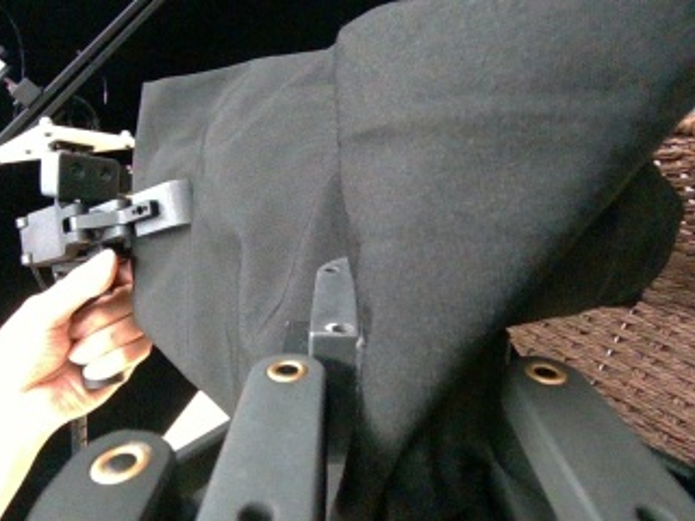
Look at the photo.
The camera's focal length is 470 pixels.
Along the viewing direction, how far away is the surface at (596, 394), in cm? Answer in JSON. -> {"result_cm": 6.7}
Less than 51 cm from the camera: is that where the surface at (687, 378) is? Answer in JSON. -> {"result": true}
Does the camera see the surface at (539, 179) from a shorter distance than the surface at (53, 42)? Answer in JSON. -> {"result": true}
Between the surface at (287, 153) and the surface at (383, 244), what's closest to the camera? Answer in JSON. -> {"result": "surface at (383, 244)"}
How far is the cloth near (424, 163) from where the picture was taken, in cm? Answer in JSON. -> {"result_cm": 6.6}
